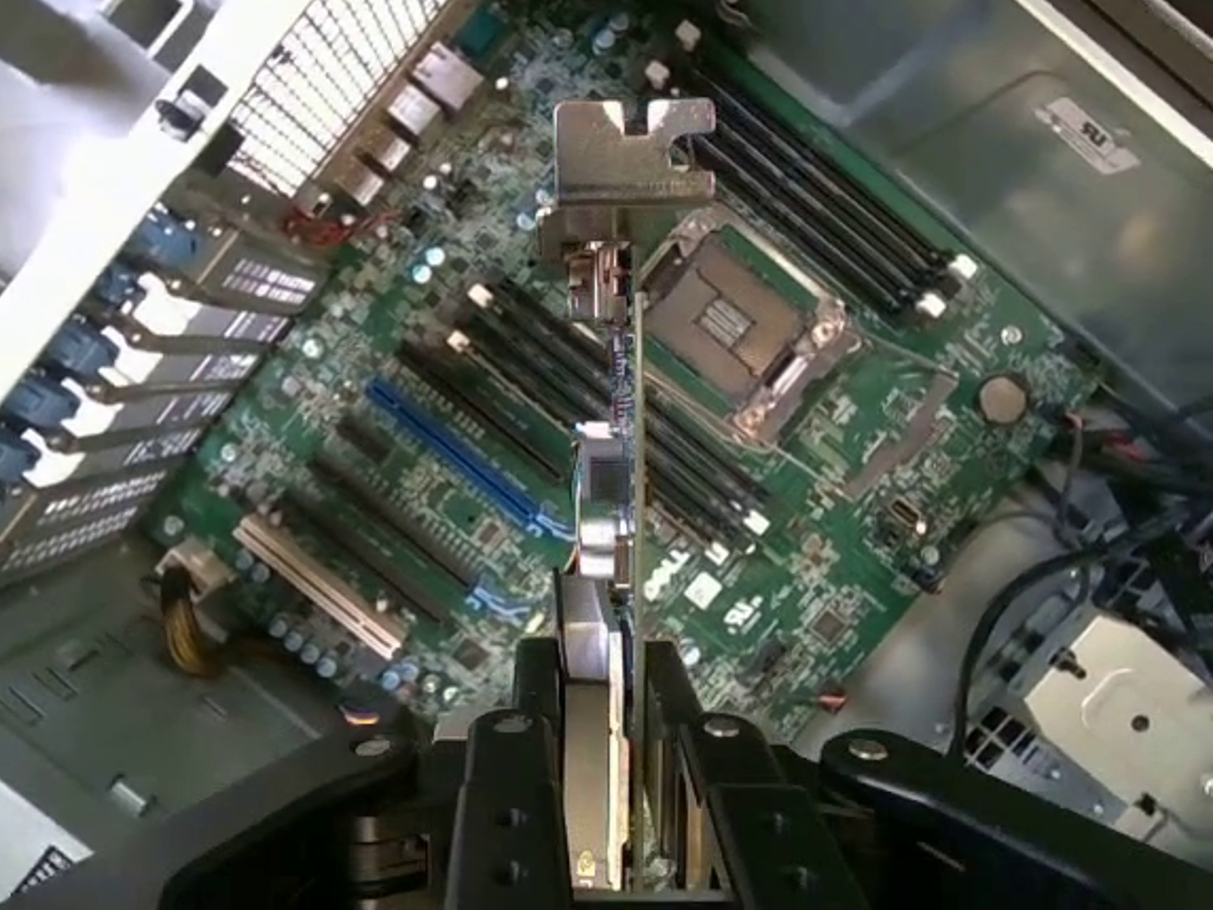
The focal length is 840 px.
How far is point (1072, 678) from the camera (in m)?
0.277
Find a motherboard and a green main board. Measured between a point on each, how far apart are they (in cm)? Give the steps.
Motherboard: at (858, 386), depth ~ 35.5 cm
Green main board: at (820, 587), depth ~ 36.0 cm
Offset in the image plane ~ 8.8 cm
Depth offset = 36.0 - 35.5 = 0.5 cm
Straight-line distance = sqrt(offset in the image plane**2 + depth offset**2) = sqrt(8.8**2 + 0.5**2) = 8.8 cm
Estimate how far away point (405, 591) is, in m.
0.363
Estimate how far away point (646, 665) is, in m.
0.135
